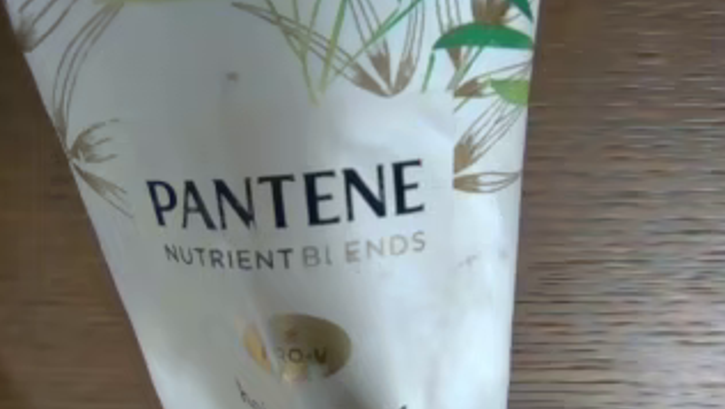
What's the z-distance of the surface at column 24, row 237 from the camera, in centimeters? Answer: The surface at column 24, row 237 sits about 12cm away.
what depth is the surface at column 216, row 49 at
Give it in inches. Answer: Looks like 3in.
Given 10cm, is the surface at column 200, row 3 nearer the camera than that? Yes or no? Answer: yes
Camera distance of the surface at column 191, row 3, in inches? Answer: The depth is 3in.
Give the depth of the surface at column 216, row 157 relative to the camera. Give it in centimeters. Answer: Maybe 8cm.
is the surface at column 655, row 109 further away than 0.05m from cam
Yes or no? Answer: yes
